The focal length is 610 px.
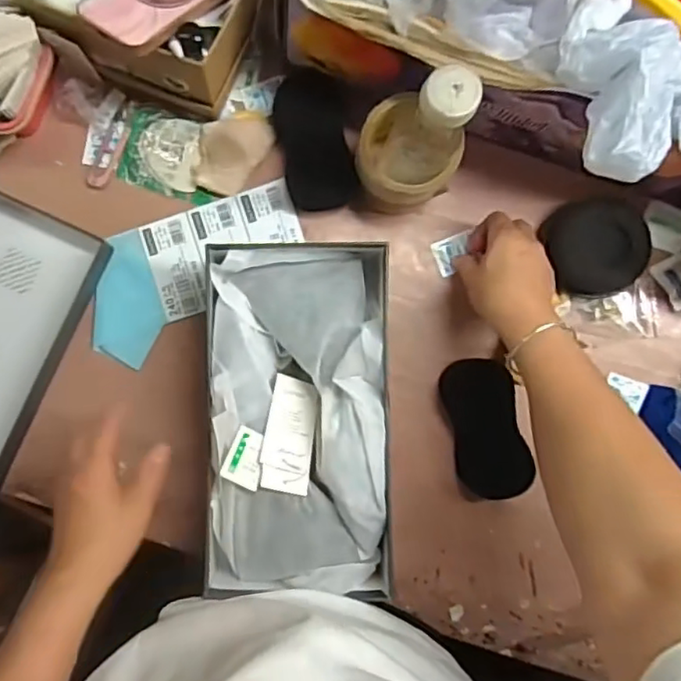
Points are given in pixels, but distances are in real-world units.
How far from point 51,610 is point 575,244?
0.533 meters

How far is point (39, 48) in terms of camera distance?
1.701ft

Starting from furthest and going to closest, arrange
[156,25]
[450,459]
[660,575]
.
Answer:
1. [450,459]
2. [156,25]
3. [660,575]

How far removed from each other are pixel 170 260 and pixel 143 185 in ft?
0.263

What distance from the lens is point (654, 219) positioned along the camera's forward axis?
0.658m

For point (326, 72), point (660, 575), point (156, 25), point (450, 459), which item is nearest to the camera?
point (660, 575)

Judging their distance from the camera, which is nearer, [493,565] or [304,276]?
[304,276]

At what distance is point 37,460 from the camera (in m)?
0.560

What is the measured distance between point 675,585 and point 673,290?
357mm

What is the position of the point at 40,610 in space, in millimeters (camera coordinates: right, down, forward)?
(-196, 175, 378)

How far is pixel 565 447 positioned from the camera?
1.454ft

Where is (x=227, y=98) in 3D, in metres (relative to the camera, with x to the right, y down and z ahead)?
(-0.116, -0.242, 0.601)

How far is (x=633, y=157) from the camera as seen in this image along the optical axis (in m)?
0.419

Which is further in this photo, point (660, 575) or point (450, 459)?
point (450, 459)

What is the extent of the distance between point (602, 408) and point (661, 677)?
0.574 ft

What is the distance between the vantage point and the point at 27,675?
13.88 inches

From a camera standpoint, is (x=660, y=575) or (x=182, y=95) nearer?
(x=660, y=575)

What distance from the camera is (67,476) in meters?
0.450

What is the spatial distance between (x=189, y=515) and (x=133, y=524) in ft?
0.515

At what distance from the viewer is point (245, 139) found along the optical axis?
58.9 centimetres

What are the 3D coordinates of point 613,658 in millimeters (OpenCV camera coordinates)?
(141, 169, 352)

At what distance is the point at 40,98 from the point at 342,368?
15.05 inches

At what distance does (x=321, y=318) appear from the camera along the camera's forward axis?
0.528m
